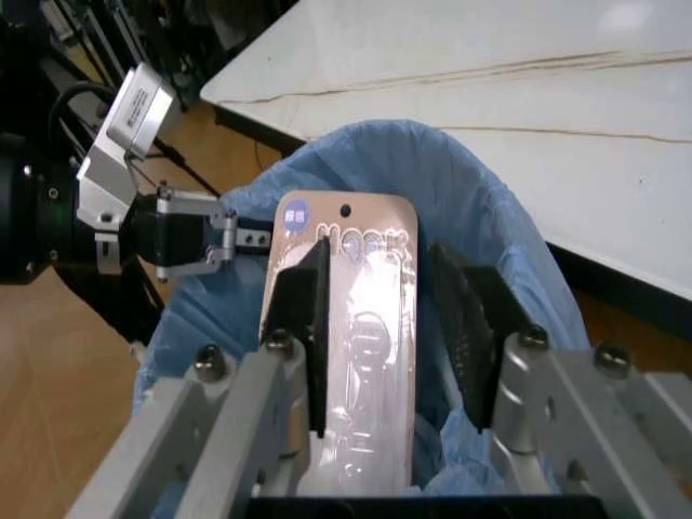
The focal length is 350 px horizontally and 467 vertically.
the surface at x=125, y=49 to the surface at x=321, y=51 depth separation: 185 centimetres
straight-line distance the surface at x=321, y=51 to the surface at x=45, y=418: 160 centimetres
the surface at x=45, y=418 depth: 137 centimetres
real distance the surface at x=125, y=49 to the surface at x=58, y=301: 136 centimetres
distant one of the surface at x=536, y=87, the surface at x=58, y=301: the surface at x=58, y=301
